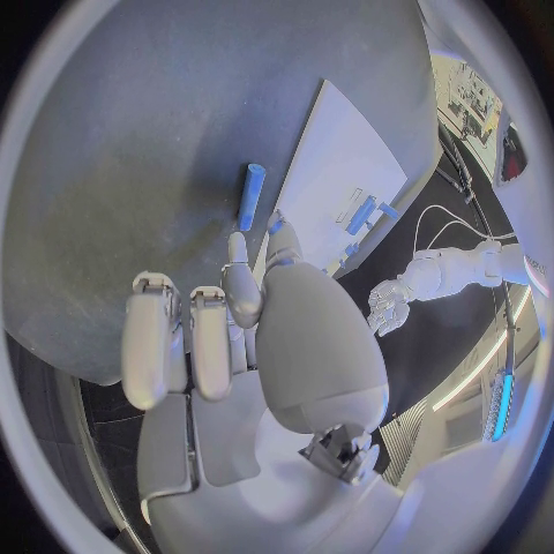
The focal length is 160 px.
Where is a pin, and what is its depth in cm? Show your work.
Location: (251, 195)
Opposite edges: (244, 231), (257, 165)
Span in the image = √((257 − 244)² + (231 − 165)²) = 67 px
True span ≈ 5.1 cm
Depth = focal length × true span ÷ span in the image = 160 × 5.1 ÷ 67 = 12.2 cm
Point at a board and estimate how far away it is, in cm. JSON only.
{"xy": [336, 163], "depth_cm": 14.7}
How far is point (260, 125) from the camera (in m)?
0.091
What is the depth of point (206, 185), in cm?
10.4
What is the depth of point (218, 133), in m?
0.082
